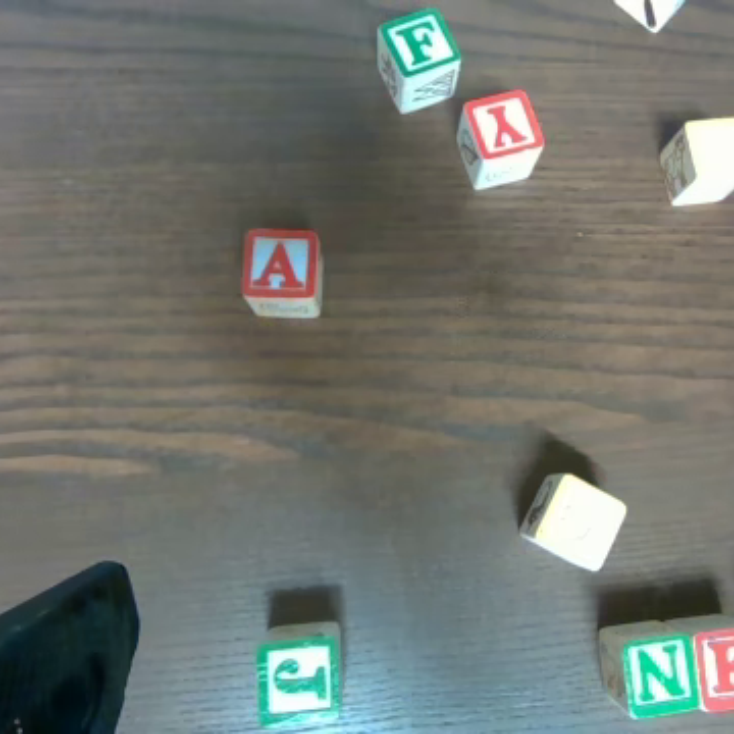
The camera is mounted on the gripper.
Which is closest to the gripper fingers — the pale block at pixel (710,166) or the green-lettered cube at pixel (302,649)?

green-lettered cube

